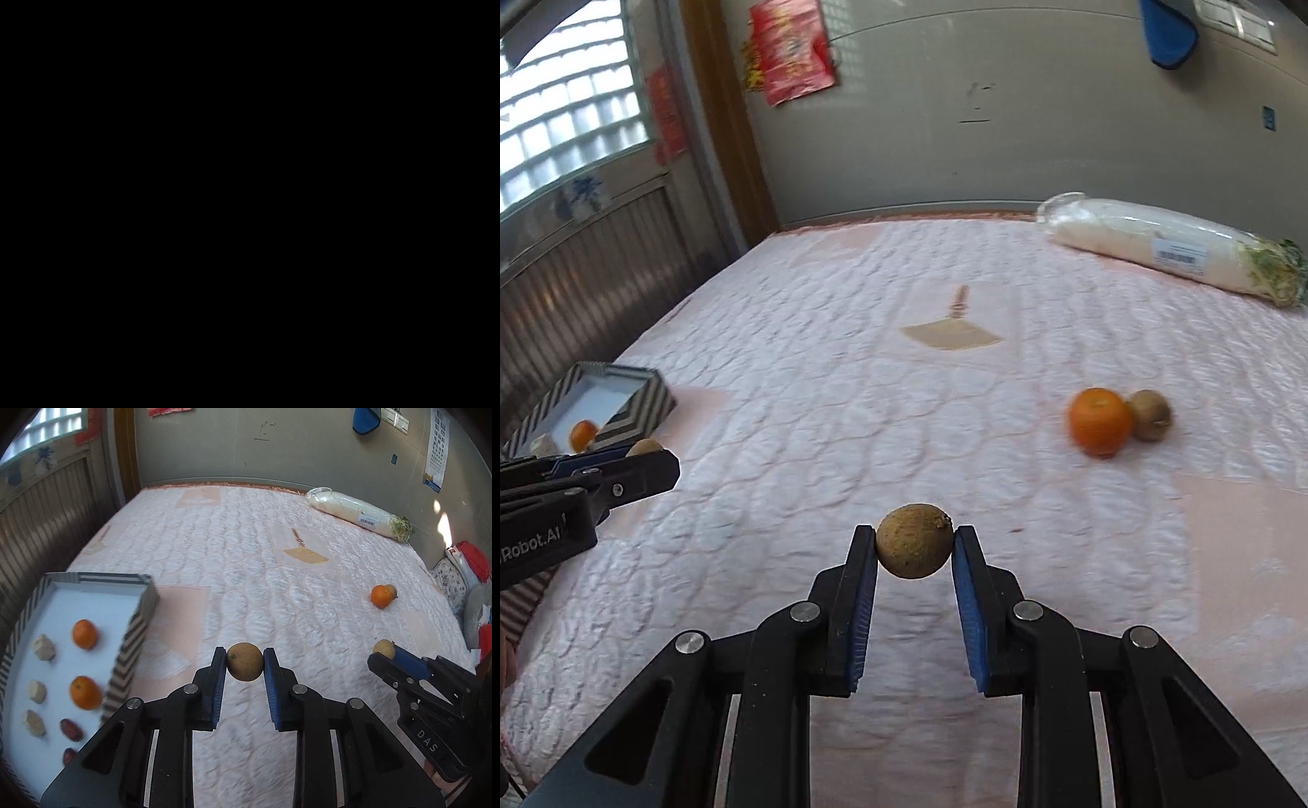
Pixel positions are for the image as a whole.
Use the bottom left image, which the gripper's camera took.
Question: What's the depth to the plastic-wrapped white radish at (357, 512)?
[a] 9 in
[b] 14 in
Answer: [b] 14 in

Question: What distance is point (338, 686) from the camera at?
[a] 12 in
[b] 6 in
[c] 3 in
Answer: [b] 6 in

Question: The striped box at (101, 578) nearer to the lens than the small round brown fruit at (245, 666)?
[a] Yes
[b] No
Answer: [b] No

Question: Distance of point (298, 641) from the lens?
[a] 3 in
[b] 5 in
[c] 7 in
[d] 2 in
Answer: [c] 7 in

